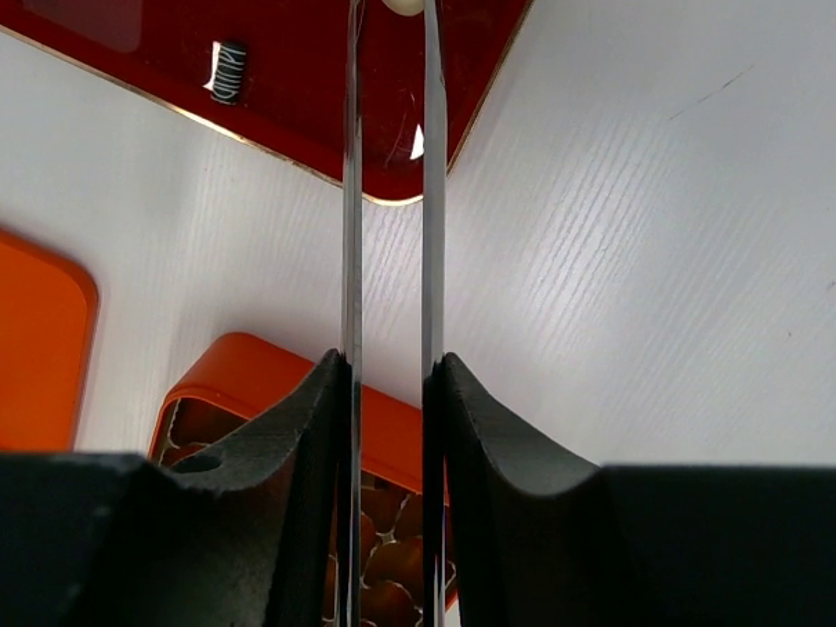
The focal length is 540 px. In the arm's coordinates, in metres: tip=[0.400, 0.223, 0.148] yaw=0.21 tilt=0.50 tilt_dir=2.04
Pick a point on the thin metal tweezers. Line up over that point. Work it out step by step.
Thin metal tweezers: pixel (430, 439)
Spot straight below the gripper: (433, 233)
Error right in the image ≈ 0.013 m
Error up in the image ≈ -0.007 m
Image right, in the arm's axes = (cos(yaw), sin(yaw)) = (cos(0.21), sin(0.21)) = (0.978, 0.208)
Image up, in the arm's axes = (-sin(yaw), cos(yaw)) = (-0.208, 0.978)
Move = error right × image right + error up × image up = 0.013 × (0.978, 0.208) + (-0.007) × (-0.208, 0.978) = (0.014, -0.004) m
New position = tip + move = (0.400, 0.223) + (0.014, -0.004) = (0.414, 0.219) m
Length of the move = √(0.014² + (-0.004)²) = 0.015 m
Already lined up (within 0.02 m)? 0.015 < 0.02, so yes
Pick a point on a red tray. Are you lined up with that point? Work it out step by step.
Red tray: pixel (141, 25)
Spot straight below the gripper: (433, 233)
Error right in the image ≈ -0.135 m
Error up in the image ≈ 0.093 m
Image right, in the arm's axes = (cos(yaw), sin(yaw)) = (cos(0.21), sin(0.21)) = (0.978, 0.208)
Image up, in the arm's axes = (-sin(yaw), cos(yaw)) = (-0.208, 0.978)
Move = error right × image right + error up × image up = -0.135 × (0.978, 0.208) + 0.093 × (-0.208, 0.978) = (-0.151, 0.063) m
New position = tip + move = (0.400, 0.223) + (-0.151, 0.063) = (0.249, 0.286) m
Length of the move = √((-0.151)² + 0.063²) = 0.164 m
Lined up (within 0.02 m)? 0.164 ≥ 0.02, so no
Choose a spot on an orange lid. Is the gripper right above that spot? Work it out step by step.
Orange lid: pixel (28, 303)
Spot straight below the gripper: (433, 233)
Error right in the image ≈ -0.237 m
Error up in the image ≈ -0.052 m
Image right, in the arm's axes = (cos(yaw), sin(yaw)) = (cos(0.21), sin(0.21)) = (0.978, 0.208)
Image up, in the arm's axes = (-sin(yaw), cos(yaw)) = (-0.208, 0.978)
Move = error right × image right + error up × image up = -0.237 × (0.978, 0.208) + (-0.052) × (-0.208, 0.978) = (-0.221, -0.100) m
New position = tip + move = (0.400, 0.223) + (-0.221, -0.100) = (0.179, 0.123) m
Length of the move = √((-0.221)² + (-0.100)²) = 0.243 m
Lined up (within 0.02 m)? 0.243 ≥ 0.02, so no
